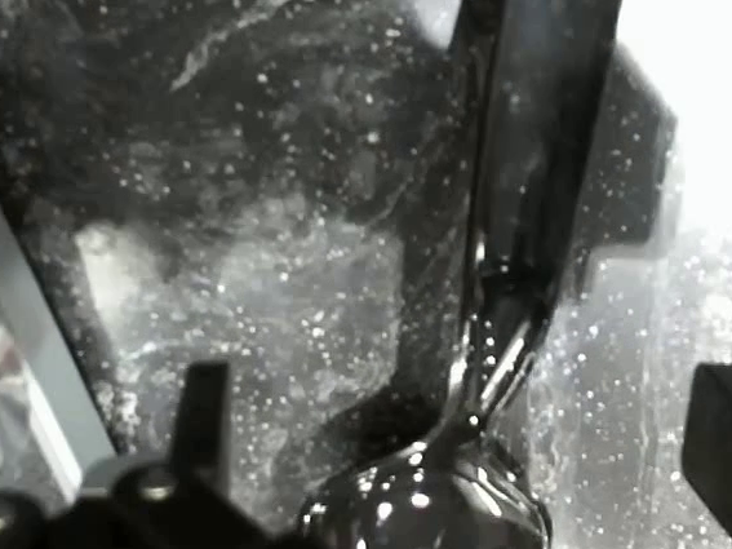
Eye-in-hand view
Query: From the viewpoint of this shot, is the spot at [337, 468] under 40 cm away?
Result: yes
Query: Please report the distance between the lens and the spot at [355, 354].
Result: 21.2 cm
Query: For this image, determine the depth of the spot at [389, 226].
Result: 19.9 cm
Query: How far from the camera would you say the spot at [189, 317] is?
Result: 20.7 cm
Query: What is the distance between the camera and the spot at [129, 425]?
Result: 21.9 cm
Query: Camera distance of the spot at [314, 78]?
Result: 18.6 cm
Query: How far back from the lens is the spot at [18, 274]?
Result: 18.8 cm
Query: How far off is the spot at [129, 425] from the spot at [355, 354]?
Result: 5.7 cm
